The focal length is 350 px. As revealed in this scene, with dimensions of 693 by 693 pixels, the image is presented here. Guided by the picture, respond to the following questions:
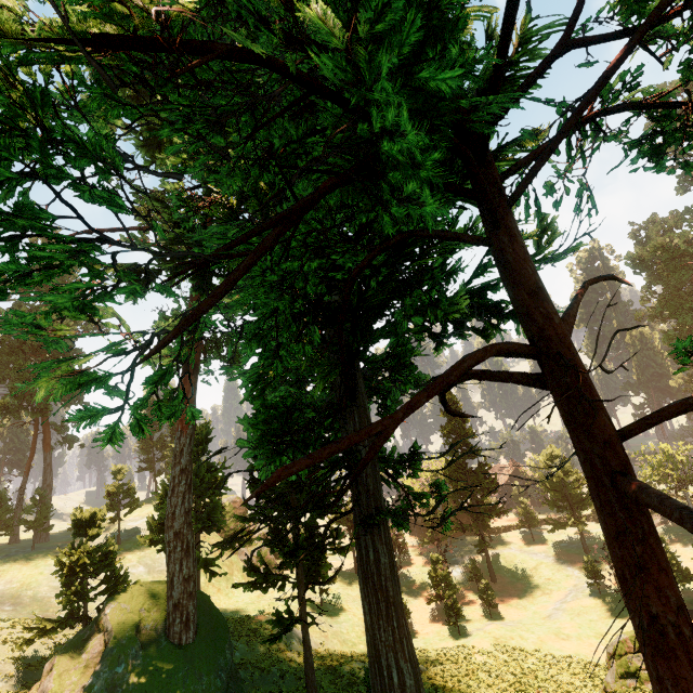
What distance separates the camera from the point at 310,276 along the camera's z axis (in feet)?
13.5

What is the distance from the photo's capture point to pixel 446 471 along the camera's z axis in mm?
47375

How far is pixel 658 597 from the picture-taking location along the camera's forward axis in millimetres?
2990

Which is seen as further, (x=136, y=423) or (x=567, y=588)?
(x=567, y=588)

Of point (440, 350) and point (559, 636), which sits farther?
point (559, 636)

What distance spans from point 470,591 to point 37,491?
51724mm

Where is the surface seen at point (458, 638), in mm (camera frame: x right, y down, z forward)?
(10153, 26437, 31391)

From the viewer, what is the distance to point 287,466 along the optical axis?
9.05ft

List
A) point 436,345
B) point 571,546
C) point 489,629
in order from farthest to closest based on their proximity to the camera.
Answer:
point 571,546 → point 489,629 → point 436,345

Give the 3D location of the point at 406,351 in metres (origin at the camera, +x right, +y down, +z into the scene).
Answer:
(0.98, 0.08, 5.66)

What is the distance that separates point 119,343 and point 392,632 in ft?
43.1

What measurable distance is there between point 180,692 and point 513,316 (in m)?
24.2

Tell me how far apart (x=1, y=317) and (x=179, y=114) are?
194cm

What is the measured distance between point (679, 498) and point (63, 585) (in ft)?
230

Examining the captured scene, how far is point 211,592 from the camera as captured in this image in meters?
37.9

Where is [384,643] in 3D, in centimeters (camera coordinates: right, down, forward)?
(124, 957, 1116)

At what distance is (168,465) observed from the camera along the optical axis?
51688 millimetres

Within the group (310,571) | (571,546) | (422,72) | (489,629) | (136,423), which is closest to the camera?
(422,72)

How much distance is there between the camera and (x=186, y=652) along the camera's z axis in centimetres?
1841

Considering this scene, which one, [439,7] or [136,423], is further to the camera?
[136,423]

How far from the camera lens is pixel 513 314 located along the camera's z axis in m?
17.4

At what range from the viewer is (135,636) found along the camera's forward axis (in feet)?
60.1

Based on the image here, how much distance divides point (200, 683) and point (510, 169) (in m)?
24.6
